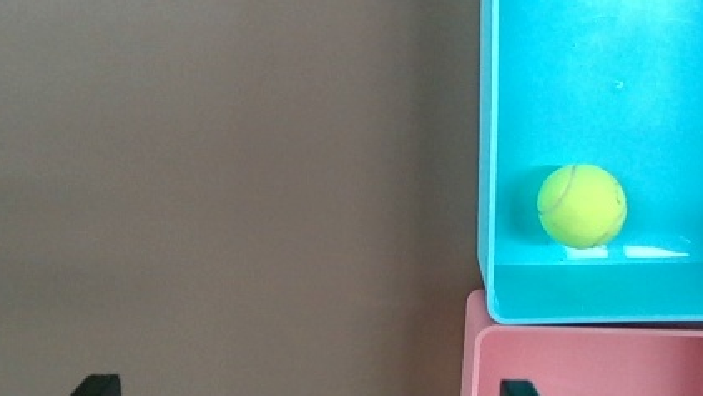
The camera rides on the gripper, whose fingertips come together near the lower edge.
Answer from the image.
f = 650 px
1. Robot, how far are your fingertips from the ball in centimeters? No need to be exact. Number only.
37
